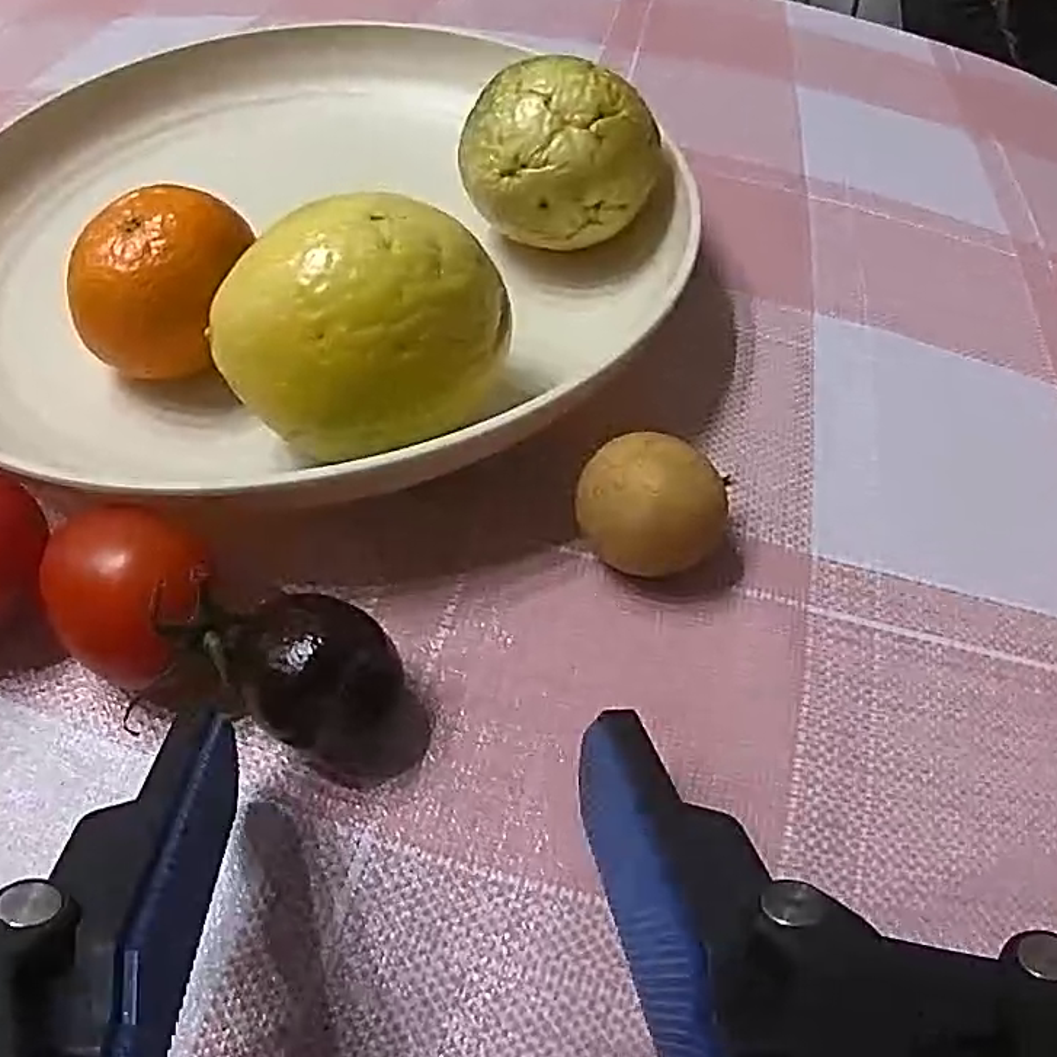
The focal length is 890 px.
For the log: distance between the small tan round fruit at (649,505) and the round cream plate at (269,118)? Round it. Write numbers in words.
Answer:
nineteen centimetres
